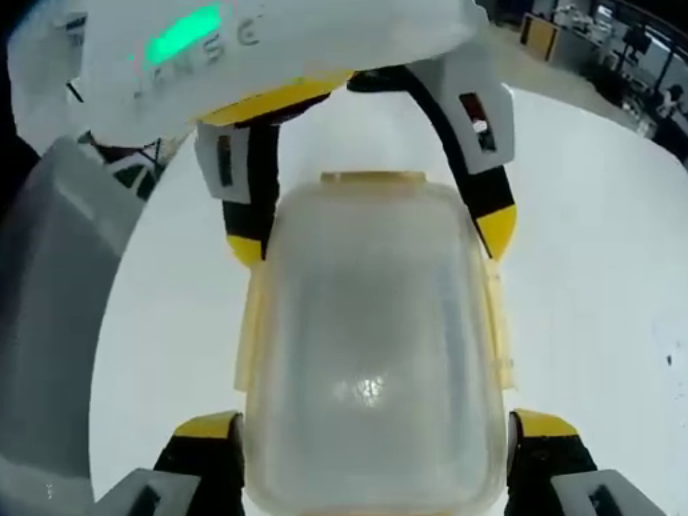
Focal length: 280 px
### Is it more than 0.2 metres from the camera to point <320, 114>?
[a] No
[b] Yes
b

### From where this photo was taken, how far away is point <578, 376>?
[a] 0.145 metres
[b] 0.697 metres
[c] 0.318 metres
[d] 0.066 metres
a

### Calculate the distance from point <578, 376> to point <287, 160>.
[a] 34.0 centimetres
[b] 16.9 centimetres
a

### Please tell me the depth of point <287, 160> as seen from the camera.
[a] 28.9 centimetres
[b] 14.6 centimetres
a

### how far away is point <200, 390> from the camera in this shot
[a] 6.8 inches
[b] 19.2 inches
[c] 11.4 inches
a

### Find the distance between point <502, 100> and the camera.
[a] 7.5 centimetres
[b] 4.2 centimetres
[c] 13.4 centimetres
a

